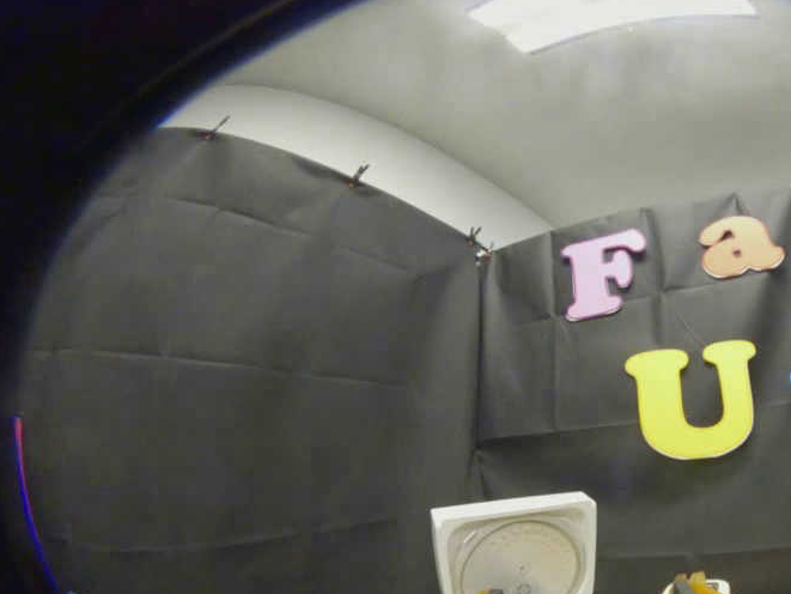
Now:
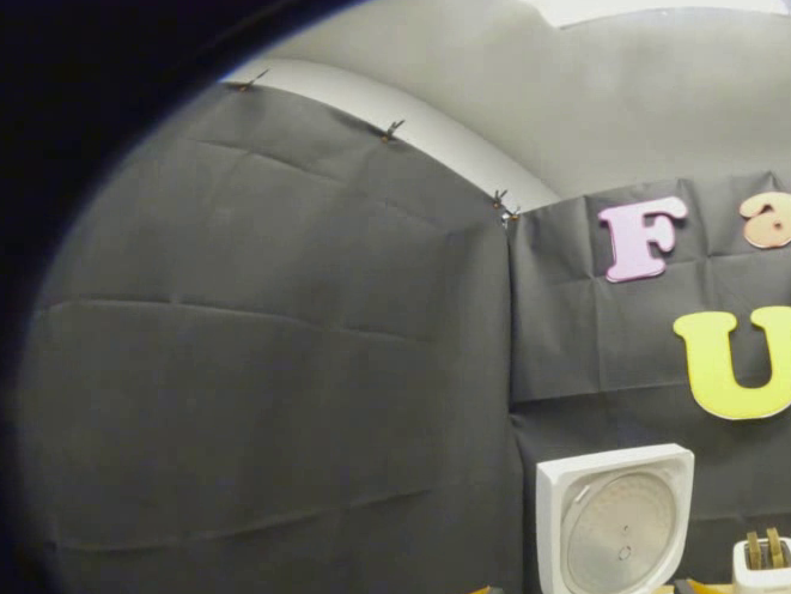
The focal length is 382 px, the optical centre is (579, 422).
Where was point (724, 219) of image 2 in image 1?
[683, 249]
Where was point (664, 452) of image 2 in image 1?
[565, 500]
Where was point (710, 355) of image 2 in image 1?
[660, 394]
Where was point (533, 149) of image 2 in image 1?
[523, 179]
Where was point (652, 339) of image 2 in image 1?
[607, 378]
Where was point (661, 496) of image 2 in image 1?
[560, 542]
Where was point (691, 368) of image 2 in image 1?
[641, 408]
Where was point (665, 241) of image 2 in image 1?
[623, 276]
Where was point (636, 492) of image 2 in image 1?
[531, 538]
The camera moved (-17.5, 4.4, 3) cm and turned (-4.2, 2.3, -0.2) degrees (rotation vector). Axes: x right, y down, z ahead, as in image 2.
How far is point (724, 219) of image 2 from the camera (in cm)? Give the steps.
In image 1: (683, 249)
Lens distortion: too large to triangulate
Depth ≈ 100.0 cm
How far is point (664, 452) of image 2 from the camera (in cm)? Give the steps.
In image 1: (565, 500)
Lens distortion: too large to triangulate
Depth ≈ 52.8 cm
